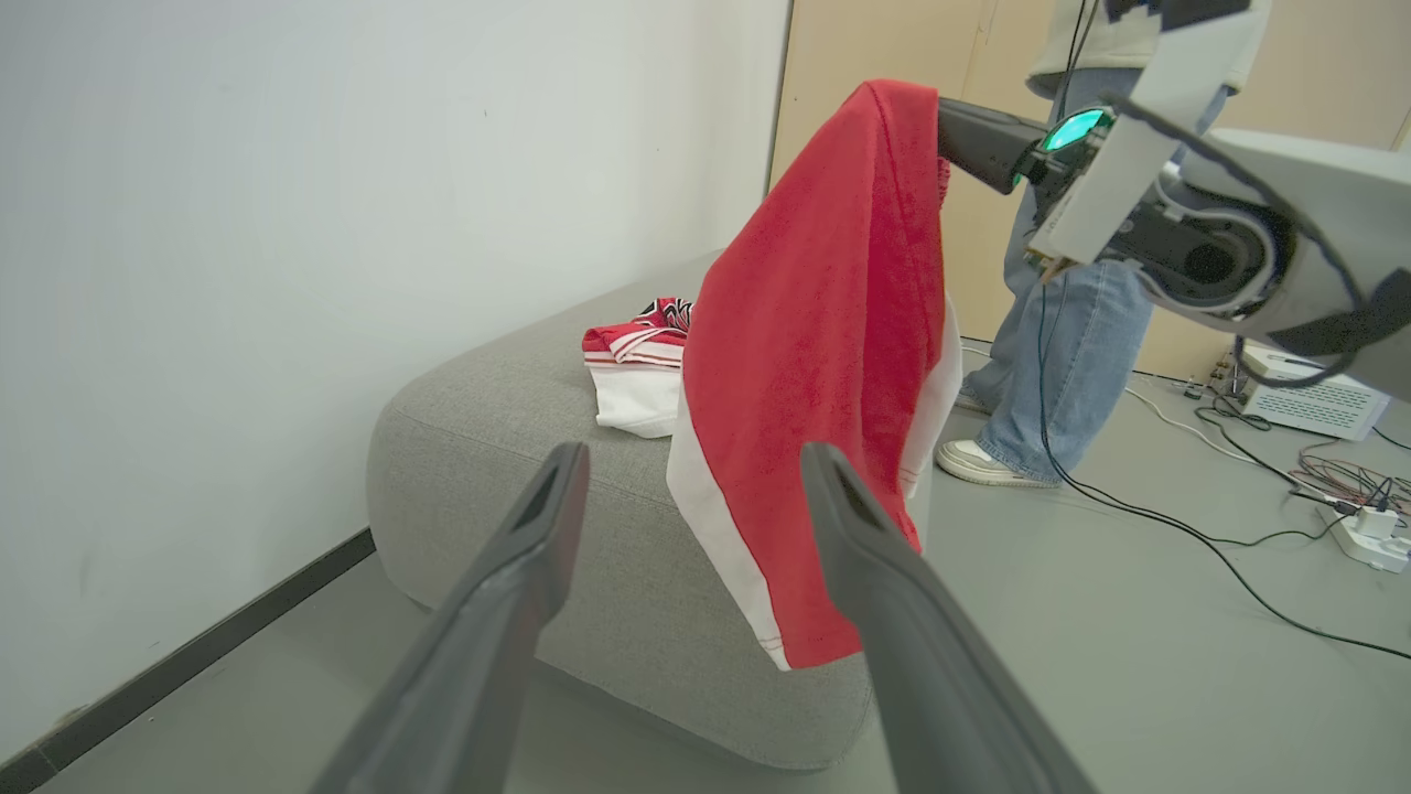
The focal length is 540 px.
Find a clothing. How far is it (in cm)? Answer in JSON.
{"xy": [825, 340], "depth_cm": 27.4}
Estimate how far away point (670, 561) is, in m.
0.446
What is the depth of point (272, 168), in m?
0.571
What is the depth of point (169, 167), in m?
0.490
